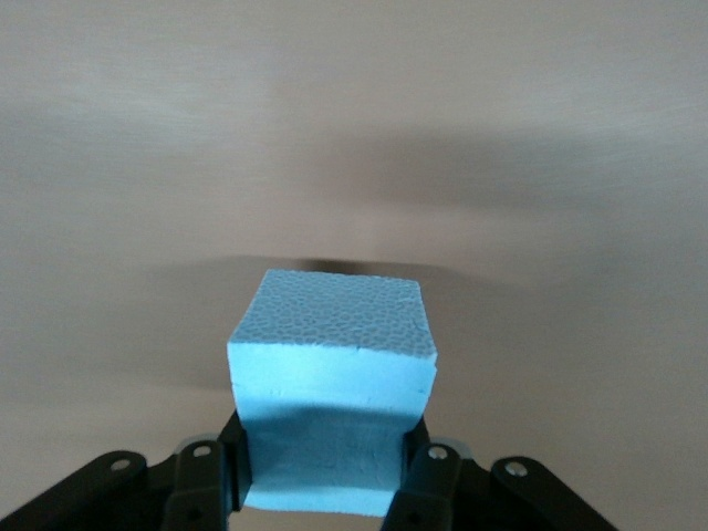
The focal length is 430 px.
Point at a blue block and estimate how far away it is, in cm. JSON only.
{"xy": [333, 353], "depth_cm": 10.8}
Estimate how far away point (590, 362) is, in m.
0.215
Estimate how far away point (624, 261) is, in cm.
20.0
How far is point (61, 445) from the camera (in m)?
0.221
